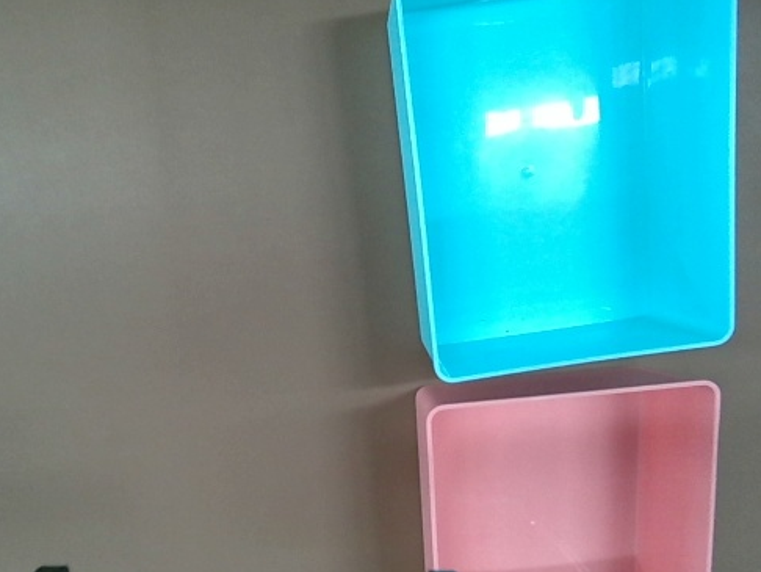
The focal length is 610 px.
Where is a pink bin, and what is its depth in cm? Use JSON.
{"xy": [567, 485], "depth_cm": 60.9}
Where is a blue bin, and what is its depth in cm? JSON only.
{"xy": [567, 113], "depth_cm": 54.1}
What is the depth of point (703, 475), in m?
0.518
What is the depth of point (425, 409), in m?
0.530
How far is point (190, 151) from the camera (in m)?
0.551
